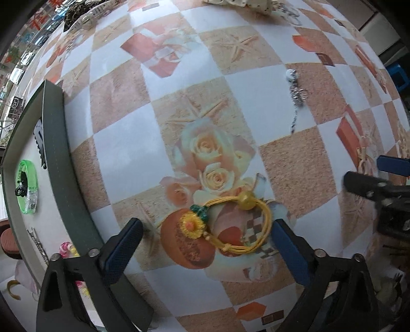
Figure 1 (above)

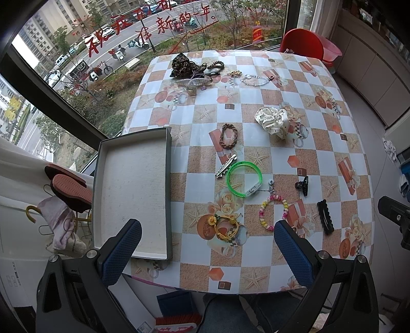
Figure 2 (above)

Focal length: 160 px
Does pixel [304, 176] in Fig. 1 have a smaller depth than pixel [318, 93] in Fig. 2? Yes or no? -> yes
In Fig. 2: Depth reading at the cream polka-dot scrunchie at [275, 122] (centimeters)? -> about 32.4 cm
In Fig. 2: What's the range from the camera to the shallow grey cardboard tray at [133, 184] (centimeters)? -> about 35.6 cm
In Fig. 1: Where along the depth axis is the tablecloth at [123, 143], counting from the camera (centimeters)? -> about 11.5 cm
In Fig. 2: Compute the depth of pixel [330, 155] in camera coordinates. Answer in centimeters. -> about 31.9 cm
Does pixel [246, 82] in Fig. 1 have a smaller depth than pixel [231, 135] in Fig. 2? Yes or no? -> yes
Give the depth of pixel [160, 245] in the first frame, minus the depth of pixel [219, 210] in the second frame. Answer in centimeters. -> -20.8 cm
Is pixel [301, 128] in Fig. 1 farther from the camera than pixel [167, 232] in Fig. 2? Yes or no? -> no
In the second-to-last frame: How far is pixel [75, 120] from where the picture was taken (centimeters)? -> about 11.7 cm
